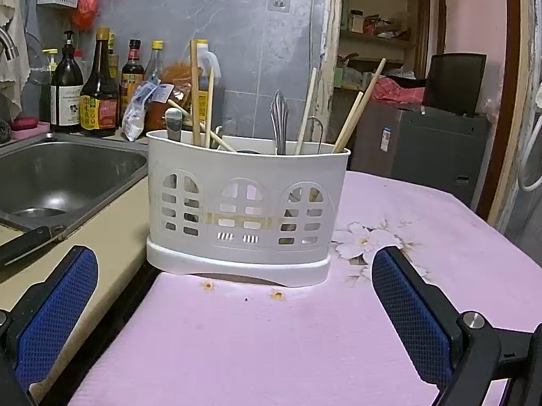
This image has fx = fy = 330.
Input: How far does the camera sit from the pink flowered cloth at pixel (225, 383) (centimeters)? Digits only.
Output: 17.7
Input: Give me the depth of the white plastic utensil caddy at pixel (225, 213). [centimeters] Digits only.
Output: 27.6
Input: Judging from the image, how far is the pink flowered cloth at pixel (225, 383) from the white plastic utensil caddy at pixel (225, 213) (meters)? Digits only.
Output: 0.141
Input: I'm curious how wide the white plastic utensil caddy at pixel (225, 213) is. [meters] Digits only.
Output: 0.172
